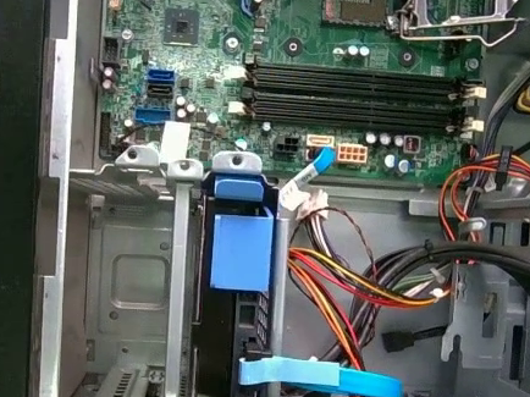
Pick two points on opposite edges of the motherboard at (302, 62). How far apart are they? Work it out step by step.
Actual span ≈ 24.4 cm
Opposite edges: (101, 62), (480, 62)
Apparent span = 480 - 101 = 379 px
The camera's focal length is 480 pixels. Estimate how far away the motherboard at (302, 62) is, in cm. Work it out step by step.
Distance from the camera = focal length · actual span / apparent span = 480 · 24.4 / 379 = 30.9 cm
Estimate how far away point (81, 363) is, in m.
0.29
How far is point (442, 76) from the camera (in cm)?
31.4
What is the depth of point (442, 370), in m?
0.34
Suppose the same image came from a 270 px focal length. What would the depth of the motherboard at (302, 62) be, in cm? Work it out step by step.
Distance from the camera = focal length · actual span / apparent span = 270 · 24.4 / 379 = 17.4 cm
